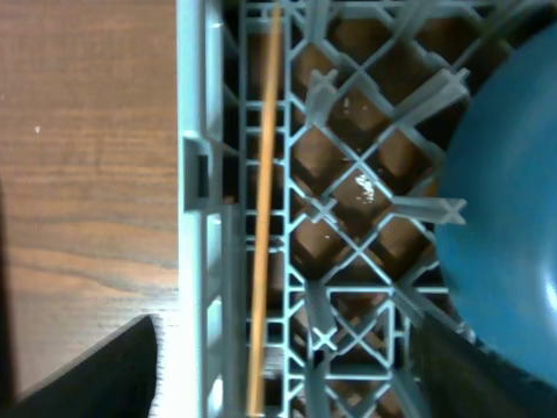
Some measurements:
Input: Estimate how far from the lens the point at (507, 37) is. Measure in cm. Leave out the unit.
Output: 22.5
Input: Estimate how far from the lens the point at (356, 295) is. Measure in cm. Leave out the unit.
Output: 23.6
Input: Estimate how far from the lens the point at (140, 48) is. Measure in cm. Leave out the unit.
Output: 25.2
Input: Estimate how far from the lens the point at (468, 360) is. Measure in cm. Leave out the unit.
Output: 7.0
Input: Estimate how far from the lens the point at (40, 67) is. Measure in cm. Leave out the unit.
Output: 25.5
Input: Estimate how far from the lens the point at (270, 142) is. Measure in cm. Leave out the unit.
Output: 23.3
